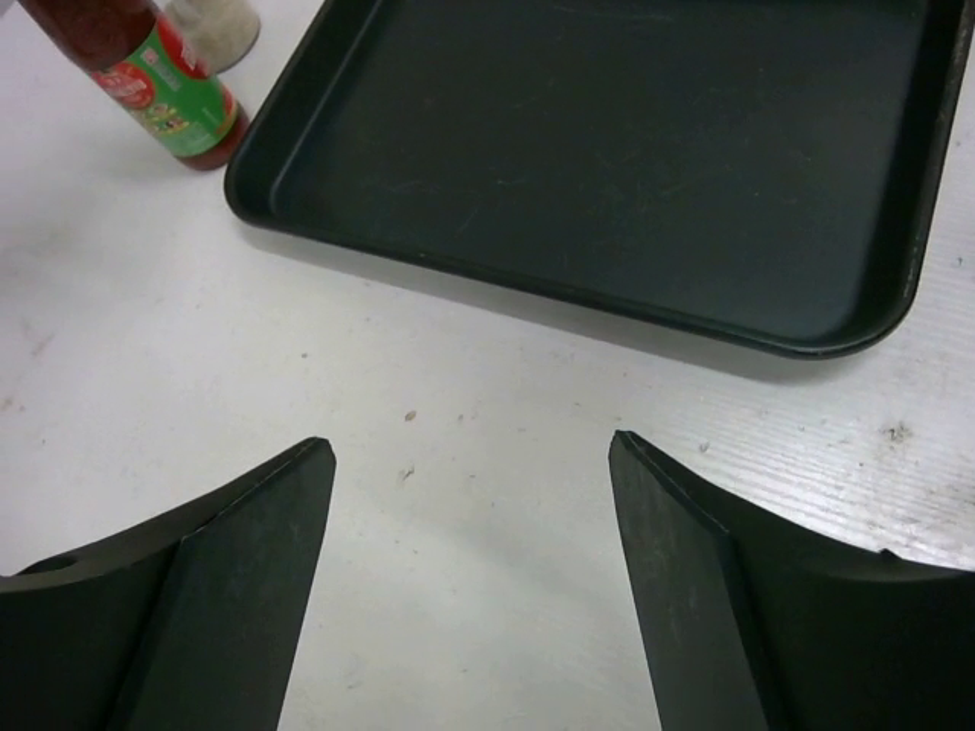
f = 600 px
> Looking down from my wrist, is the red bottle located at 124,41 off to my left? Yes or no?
yes
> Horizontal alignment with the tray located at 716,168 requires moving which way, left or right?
right
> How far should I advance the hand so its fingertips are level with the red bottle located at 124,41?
23.6 centimetres
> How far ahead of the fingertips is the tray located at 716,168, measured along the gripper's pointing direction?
17.6 centimetres
